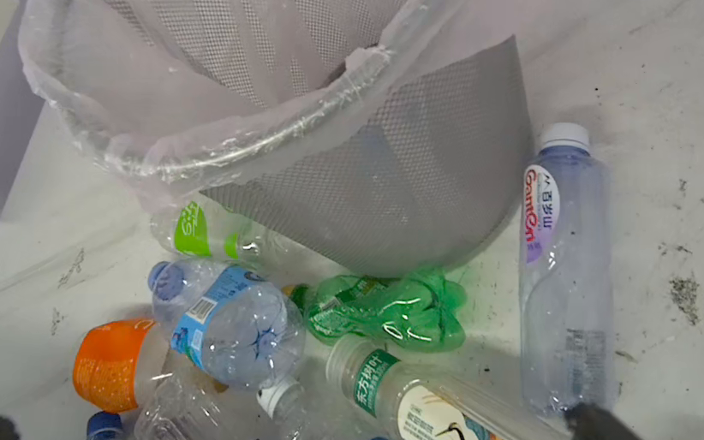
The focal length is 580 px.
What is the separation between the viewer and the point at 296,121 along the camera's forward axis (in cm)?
22.5

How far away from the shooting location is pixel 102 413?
53.5 centimetres

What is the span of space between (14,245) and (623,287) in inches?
26.17

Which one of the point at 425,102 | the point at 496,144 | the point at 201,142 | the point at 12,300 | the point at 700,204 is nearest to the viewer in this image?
the point at 201,142

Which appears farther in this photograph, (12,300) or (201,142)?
(12,300)

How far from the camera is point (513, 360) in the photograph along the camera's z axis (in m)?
0.45

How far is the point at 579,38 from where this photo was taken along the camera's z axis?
49.1 centimetres

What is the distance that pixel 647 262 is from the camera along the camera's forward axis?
16.88 inches

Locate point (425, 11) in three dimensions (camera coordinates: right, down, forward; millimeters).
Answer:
(28, -76, 218)

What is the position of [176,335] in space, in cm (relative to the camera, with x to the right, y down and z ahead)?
(-14.2, 8.3, 46.9)

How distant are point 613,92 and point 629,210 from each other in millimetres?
90

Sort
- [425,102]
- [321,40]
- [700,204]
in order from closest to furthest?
[425,102], [700,204], [321,40]

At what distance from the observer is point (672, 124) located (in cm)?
44.6

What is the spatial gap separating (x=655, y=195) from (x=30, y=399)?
0.61 meters

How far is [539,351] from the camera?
0.41m

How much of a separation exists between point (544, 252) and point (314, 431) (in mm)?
191

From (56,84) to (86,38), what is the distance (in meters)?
0.05

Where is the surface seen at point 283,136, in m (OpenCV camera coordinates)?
(-0.028, -0.032, 0.227)

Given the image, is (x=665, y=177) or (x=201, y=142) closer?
(x=201, y=142)

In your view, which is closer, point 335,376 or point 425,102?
point 425,102

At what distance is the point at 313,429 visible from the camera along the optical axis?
0.42 metres

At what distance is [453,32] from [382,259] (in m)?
0.21

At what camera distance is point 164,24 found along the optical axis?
0.38 metres
